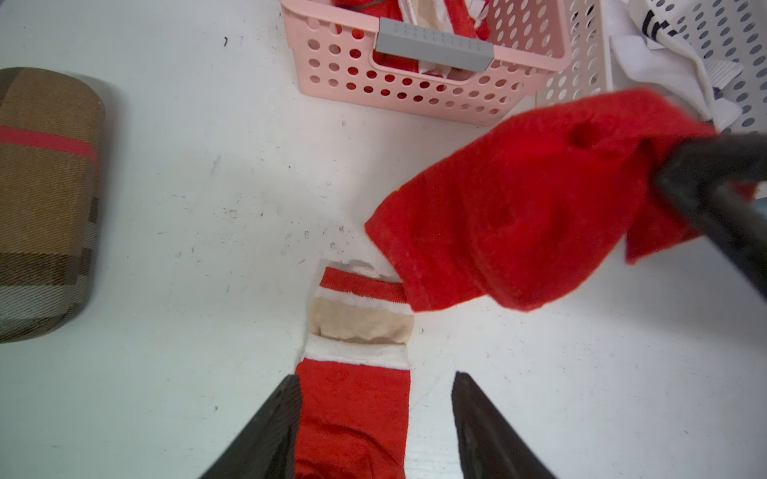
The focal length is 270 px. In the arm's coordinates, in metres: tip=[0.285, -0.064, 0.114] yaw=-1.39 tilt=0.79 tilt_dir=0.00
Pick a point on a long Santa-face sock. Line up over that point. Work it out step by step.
Long Santa-face sock: at (352, 371)
Where the gripper would land: (353, 358)
Error right in the image ≈ 0.000 m
Error up in the image ≈ -0.008 m
Image right, in the arm's axes = (cos(yaw), sin(yaw)) = (cos(-1.39), sin(-1.39)) = (0.180, -0.984)
Image up, in the arm's axes = (-sin(yaw), cos(yaw)) = (0.984, 0.180)
Move = error right × image right + error up × image up = 0.000 × (0.180, -0.984) + (-0.008) × (0.984, 0.180) = (-0.008, -0.001) m
Goal = tip + move = (0.285, -0.064) + (-0.008, -0.001) = (0.277, -0.065) m
Distance to move = √((-0.008)² + (-0.001)²) = 0.008 m
Already lined up (within 0.02 m)? 0.008 < 0.02, so yes
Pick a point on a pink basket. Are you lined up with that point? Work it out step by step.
Pink basket: at (339, 72)
Where the gripper would land: (353, 358)
Error right in the image ≈ -0.019 m
Error up in the image ≈ 0.198 m
Image right, in the arm's axes = (cos(yaw), sin(yaw)) = (cos(-1.39), sin(-1.39)) = (0.180, -0.984)
Image up, in the arm's axes = (-sin(yaw), cos(yaw)) = (0.984, 0.180)
Move = error right × image right + error up × image up = -0.019 × (0.180, -0.984) + 0.198 × (0.984, 0.180) = (0.191, 0.054) m
Goal = tip + move = (0.285, -0.064) + (0.191, 0.054) = (0.476, -0.010) m
Distance to move = √(0.191² + 0.054²) = 0.198 m
Lined up (within 0.02 m)? 0.198 ≥ 0.02, so no
